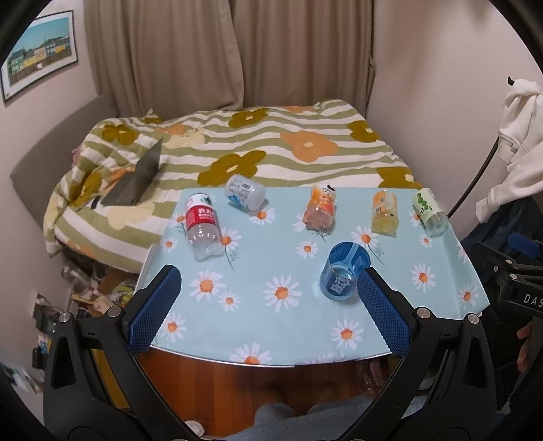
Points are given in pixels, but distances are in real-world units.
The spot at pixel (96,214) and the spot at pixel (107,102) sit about 1169 millimetres from each other.
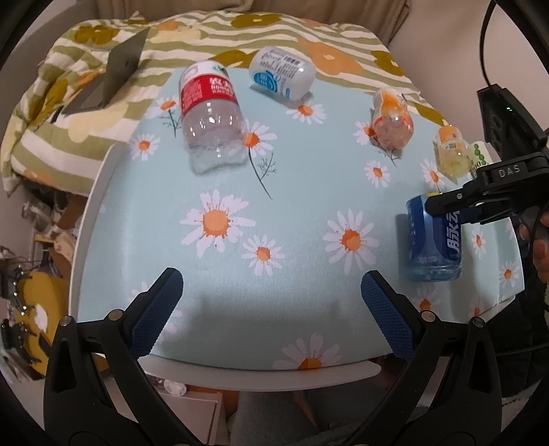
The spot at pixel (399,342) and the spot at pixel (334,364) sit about 123 millimetres from each other.
